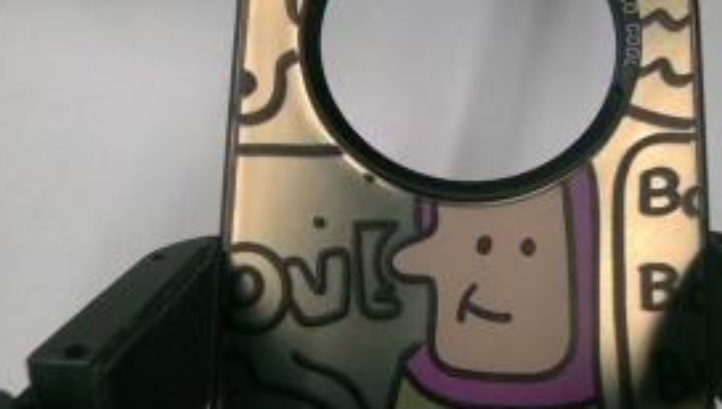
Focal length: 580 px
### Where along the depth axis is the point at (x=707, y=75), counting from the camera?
Roughly 0.190 meters from the viewpoint.

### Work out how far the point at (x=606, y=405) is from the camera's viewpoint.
I'd estimate 0.078 meters.

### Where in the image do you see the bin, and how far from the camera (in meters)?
I can't find the bin in this picture.

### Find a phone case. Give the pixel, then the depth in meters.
(x=460, y=312), 0.082 meters

